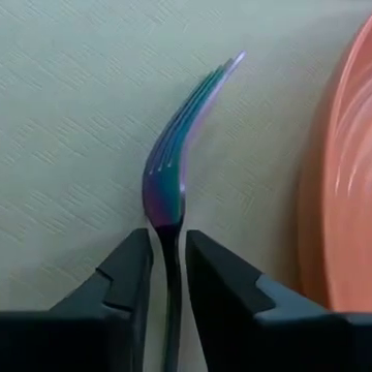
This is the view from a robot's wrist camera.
How far off is the fork at pixel 166,191 from the hand's fingertips? Reply in plain English. Answer: Distance from the fingertips to the fork at pixel 166,191: 1.8 cm.
